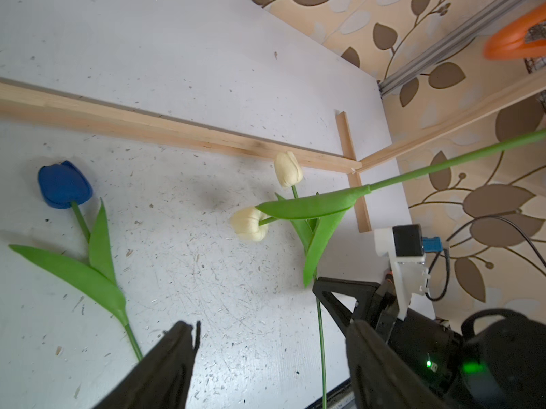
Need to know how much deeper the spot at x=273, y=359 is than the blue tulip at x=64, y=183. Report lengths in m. 0.108m
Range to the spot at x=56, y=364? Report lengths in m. 0.202m
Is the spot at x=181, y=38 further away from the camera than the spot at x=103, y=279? yep
